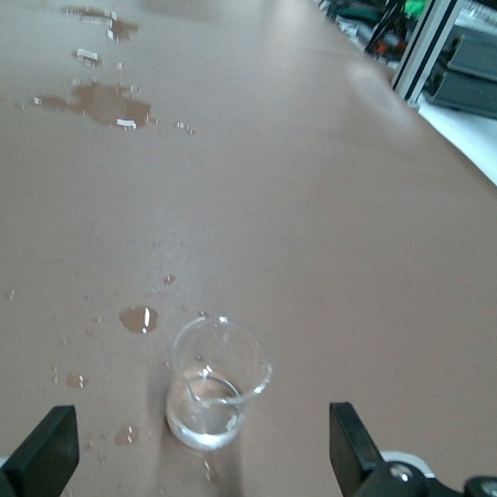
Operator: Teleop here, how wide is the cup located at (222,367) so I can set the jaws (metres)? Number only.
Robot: 0.057
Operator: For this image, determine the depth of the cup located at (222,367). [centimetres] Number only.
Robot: 27.6
